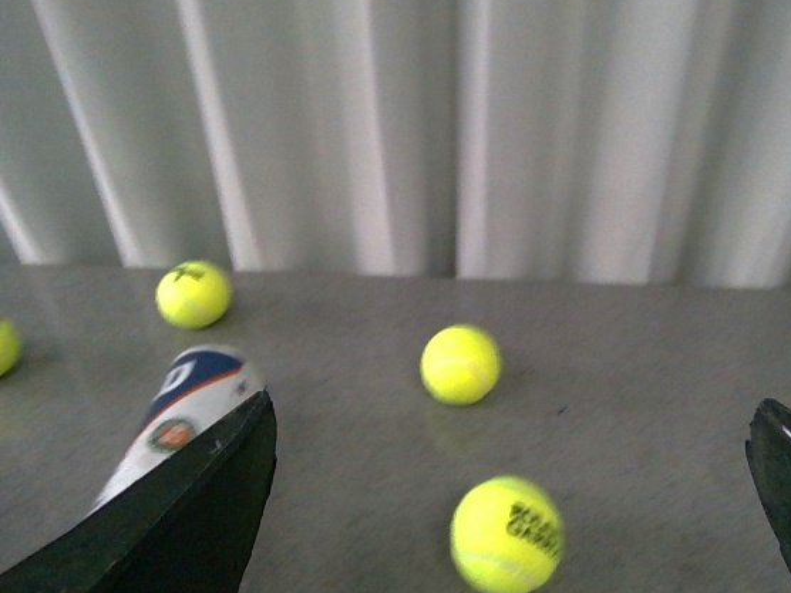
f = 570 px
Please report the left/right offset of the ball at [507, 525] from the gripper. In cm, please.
right by 2

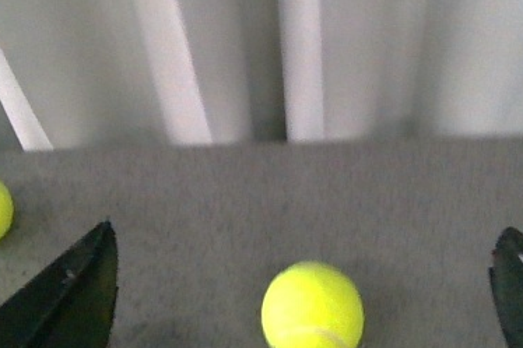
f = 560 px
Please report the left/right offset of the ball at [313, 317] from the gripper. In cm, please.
right by 3

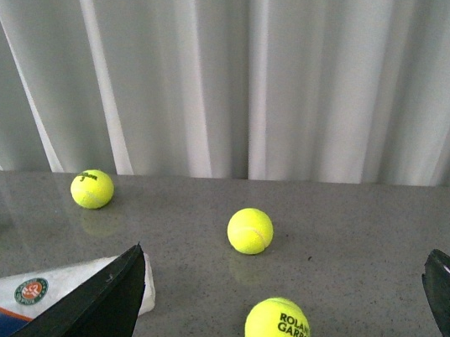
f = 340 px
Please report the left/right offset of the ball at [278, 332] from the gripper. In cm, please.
right by 2

